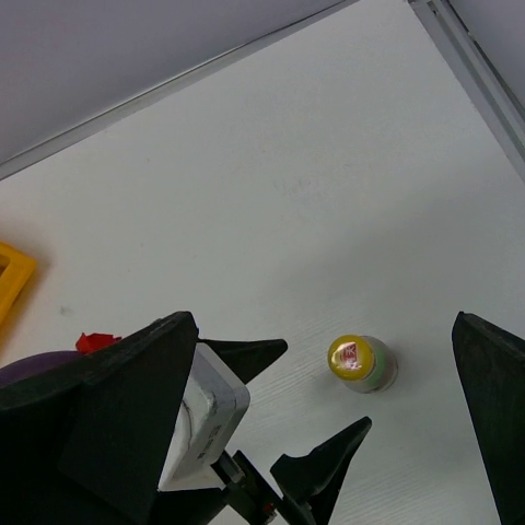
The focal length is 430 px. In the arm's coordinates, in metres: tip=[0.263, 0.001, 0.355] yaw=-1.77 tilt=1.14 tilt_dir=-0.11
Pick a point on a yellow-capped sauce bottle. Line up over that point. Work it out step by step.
Yellow-capped sauce bottle: pixel (360, 360)
Where the gripper would land: (372, 353)
Error right in the image: about -0.008 m
Error up in the image: about -0.005 m
Image right, in the arm's axes = (cos(yaw), sin(yaw)) = (cos(-1.77), sin(-1.77)) = (-0.198, -0.980)
Image up, in the arm's axes = (-sin(yaw), cos(yaw)) = (0.980, -0.198)
Move = error right * image right + error up * image up = -0.008 * (-0.198, -0.980) + (-0.005) * (0.980, -0.198) = (-0.003, 0.009) m
Goal = tip + move = (0.263, 0.001) + (-0.003, 0.009) = (0.260, 0.010) m
Length of the move = sqrt((-0.003)^2 + 0.009^2) = 0.009 m
Lined up already (within 0.02 m)? 0.009 < 0.02, so yes
